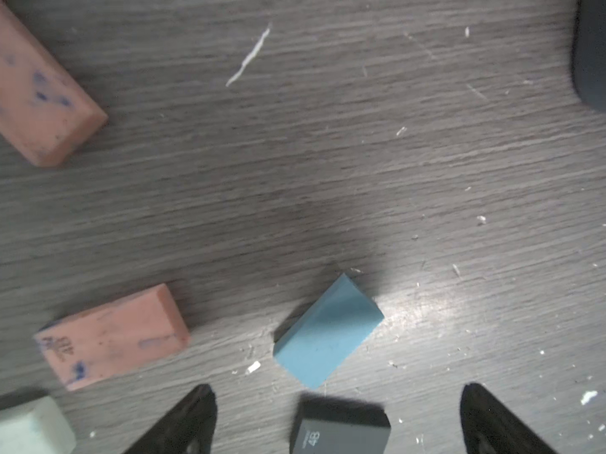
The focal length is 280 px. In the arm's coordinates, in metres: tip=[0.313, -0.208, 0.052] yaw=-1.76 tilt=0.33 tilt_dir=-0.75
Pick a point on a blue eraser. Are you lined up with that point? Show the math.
Blue eraser: at (328, 333)
Going straight down, the gripper lands at: (322, 357)
Gap right in the picture ≈ 0.003 m
Gap up in the picture ≈ 0.011 m
Picture right, in the arm's axes = (cos(yaw), sin(yaw)) = (cos(-1.76), sin(-1.76)) = (-0.188, -0.982)
Picture up, in the arm's axes = (-sin(yaw), cos(yaw)) = (0.982, -0.188)
Move = gap right × picture right + gap up × picture up = 0.003 × (-0.188, -0.982) + 0.011 × (0.982, -0.188) = (0.010, -0.005) m
Target = tip + move = (0.313, -0.208) + (0.010, -0.005) = (0.323, -0.213) m
Distance to move = √(0.010² + (-0.005)²) = 0.011 m
Lined up (within 0.02 m)? 0.011 < 0.02, so yes
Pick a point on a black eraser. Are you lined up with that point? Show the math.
Black eraser: at (339, 436)
Going straight down, the gripper lands at: (322, 357)
Gap right in the picture ≈ 0.008 m
Gap up in the picture ≈ -0.040 m
Picture right, in the arm's axes = (cos(yaw), sin(yaw)) = (cos(-1.76), sin(-1.76)) = (-0.188, -0.982)
Picture up, in the arm's axes = (-sin(yaw), cos(yaw)) = (0.982, -0.188)
Move = gap right × picture right + gap up × picture up = 0.008 × (-0.188, -0.982) + (-0.040) × (0.982, -0.188) = (-0.041, 0.000) m
Target = tip + move = (0.313, -0.208) + (-0.041, 0.000) = (0.272, -0.208) m
Distance to move = √((-0.041)² + 0.000²) = 0.041 m
Lined up (within 0.02 m)? 0.041 ≥ 0.02, so no
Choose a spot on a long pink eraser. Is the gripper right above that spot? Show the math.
Long pink eraser: at (9, 79)
Going straight down, the gripper lands at: (322, 357)
Gap right in the picture ≈ -0.093 m
Gap up in the picture ≈ 0.097 m
Picture right, in the arm's axes = (cos(yaw), sin(yaw)) = (cos(-1.76), sin(-1.76)) = (-0.188, -0.982)
Picture up, in the arm's axes = (-sin(yaw), cos(yaw)) = (0.982, -0.188)
Move = gap right × picture right + gap up × picture up = -0.093 × (-0.188, -0.982) + 0.097 × (0.982, -0.188) = (0.113, 0.073) m
Target = tip + move = (0.313, -0.208) + (0.113, 0.073) = (0.426, -0.135) m
Distance to move = √(0.113² + 0.073²) = 0.135 m
Lined up (within 0.02 m)? 0.135 ≥ 0.02, so no
